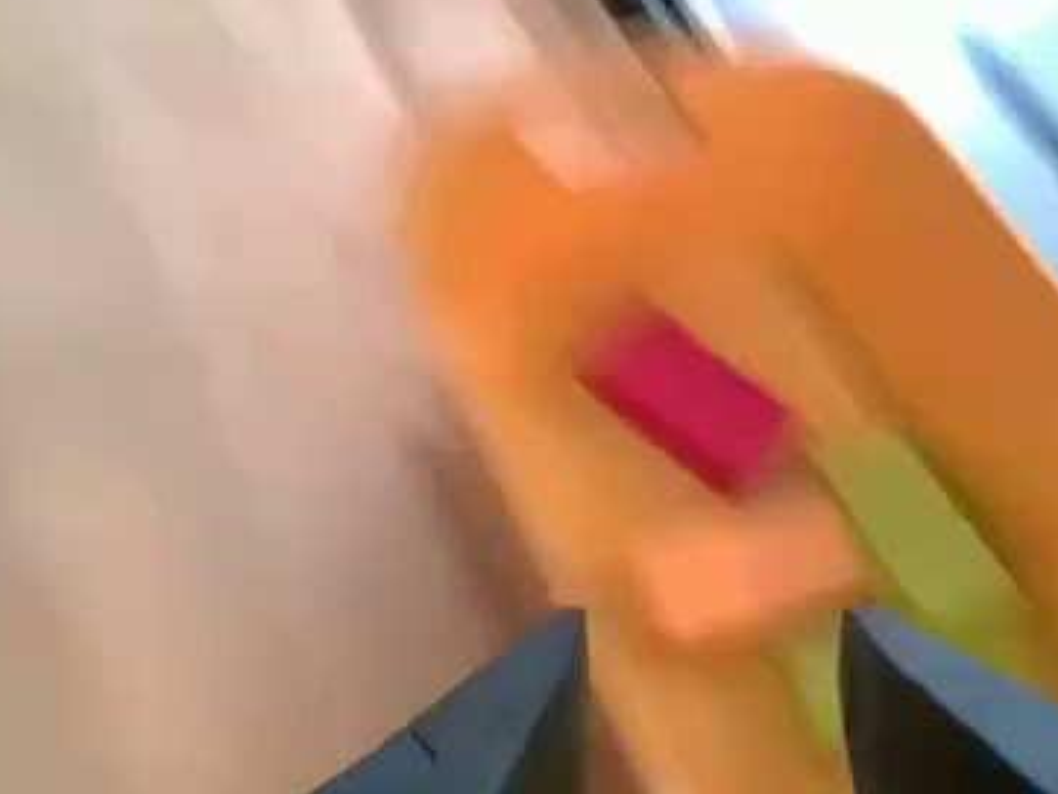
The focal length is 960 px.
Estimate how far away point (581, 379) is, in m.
0.272
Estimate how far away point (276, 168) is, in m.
0.303
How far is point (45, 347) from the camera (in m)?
0.259
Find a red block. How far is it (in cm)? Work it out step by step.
Pixel: (655, 376)
Endpoints: (611, 341), (773, 467)
Apparent size = √((773 − 611)² + (467 − 341)²) = 205 px
Real size ≈ 5.7 cm
Depth = focal length × real size ÷ apparent size = 960 × 5.7 ÷ 205 = 26.7 cm
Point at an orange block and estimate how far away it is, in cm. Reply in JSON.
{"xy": [745, 566], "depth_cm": 25.2}
